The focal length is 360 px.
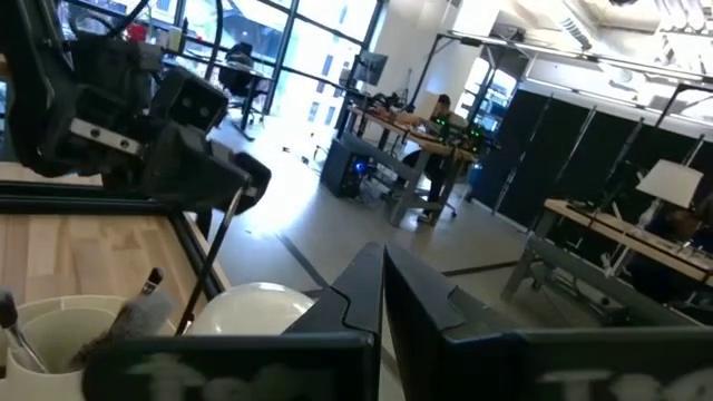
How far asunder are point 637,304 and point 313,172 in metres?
2.895

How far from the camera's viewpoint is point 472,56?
4.326 m

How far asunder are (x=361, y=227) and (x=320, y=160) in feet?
4.465

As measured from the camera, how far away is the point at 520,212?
173.39 inches

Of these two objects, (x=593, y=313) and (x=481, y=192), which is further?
(x=481, y=192)

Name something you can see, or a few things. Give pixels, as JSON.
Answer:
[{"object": "thin dark brush", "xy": [212, 256]}]

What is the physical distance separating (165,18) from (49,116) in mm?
4487

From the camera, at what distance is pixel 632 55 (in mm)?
4233

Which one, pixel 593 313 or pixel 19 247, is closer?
pixel 19 247

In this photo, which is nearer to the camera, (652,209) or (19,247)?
(19,247)

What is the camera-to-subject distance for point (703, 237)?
2240 millimetres

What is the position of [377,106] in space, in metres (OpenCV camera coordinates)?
(0.241, -0.938, 3.760)

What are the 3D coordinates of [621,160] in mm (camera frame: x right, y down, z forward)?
(2733, -365, 3659)

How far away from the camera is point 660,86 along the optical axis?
13.192 feet

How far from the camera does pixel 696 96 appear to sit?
3464mm

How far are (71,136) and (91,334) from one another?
14.2 centimetres

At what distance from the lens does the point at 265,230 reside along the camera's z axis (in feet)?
7.856

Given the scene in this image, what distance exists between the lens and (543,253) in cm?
252.5
